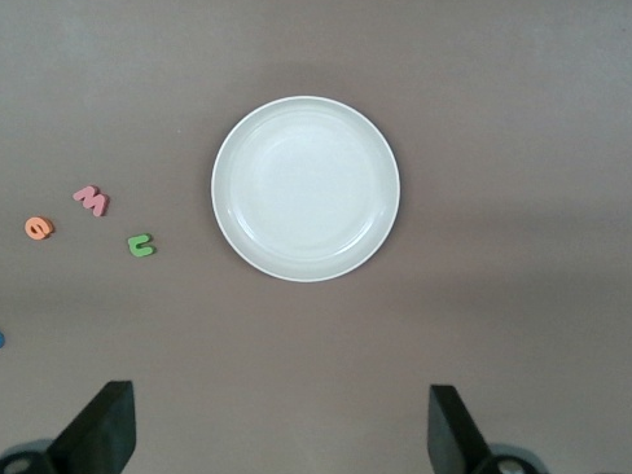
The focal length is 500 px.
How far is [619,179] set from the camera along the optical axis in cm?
54.4

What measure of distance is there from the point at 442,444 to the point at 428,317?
0.46 meters

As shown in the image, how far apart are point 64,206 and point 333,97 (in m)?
0.32

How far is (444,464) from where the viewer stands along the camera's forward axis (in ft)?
0.44

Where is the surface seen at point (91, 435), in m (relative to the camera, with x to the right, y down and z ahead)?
(-0.054, 0.048, 0.123)

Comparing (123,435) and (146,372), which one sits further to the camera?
(146,372)

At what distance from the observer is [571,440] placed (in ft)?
2.04

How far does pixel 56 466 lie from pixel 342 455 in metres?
0.57

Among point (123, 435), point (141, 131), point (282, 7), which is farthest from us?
point (141, 131)

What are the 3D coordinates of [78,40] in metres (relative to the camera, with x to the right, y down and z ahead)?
(-0.251, -0.207, 0.517)

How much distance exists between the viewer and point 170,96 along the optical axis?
0.53m

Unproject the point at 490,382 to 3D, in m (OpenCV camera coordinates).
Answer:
(0.208, 0.174, 0.604)

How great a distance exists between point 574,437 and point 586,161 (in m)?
0.34

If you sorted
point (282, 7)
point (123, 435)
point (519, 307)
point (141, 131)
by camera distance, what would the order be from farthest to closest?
point (519, 307) → point (141, 131) → point (282, 7) → point (123, 435)

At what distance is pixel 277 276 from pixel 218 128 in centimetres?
17.4

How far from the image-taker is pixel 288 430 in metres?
0.62

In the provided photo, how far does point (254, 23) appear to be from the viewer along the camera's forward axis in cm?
51.0

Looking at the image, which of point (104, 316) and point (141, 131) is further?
point (104, 316)

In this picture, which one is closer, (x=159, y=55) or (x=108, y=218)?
(x=159, y=55)

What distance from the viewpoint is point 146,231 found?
56.7 cm

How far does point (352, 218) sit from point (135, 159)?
24.8 centimetres

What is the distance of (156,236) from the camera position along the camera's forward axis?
22.37 inches

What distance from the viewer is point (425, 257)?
56.9cm
